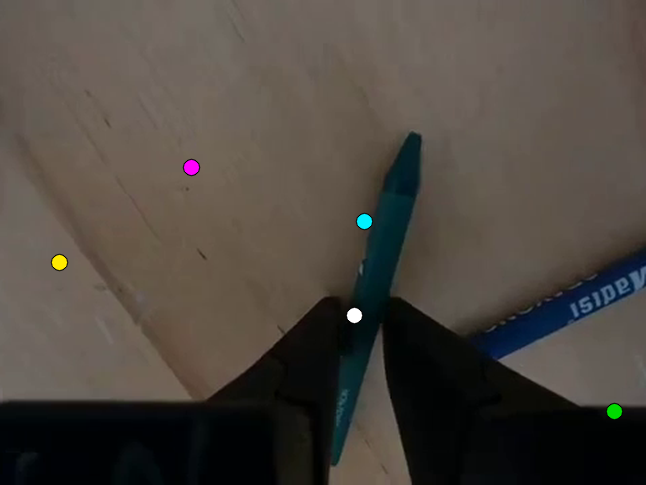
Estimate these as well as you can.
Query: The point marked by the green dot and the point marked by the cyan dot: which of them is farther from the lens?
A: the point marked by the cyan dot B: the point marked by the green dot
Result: A: the point marked by the cyan dot
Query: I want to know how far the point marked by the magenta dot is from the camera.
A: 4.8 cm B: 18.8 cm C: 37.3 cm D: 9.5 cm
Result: D: 9.5 cm
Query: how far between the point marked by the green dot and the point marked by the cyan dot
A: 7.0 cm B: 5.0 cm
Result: A: 7.0 cm
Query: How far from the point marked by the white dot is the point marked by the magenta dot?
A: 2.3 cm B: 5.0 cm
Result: B: 5.0 cm
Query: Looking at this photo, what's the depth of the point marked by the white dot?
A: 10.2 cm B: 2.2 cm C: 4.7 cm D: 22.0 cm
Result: A: 10.2 cm
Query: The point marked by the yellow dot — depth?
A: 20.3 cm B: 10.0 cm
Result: B: 10.0 cm
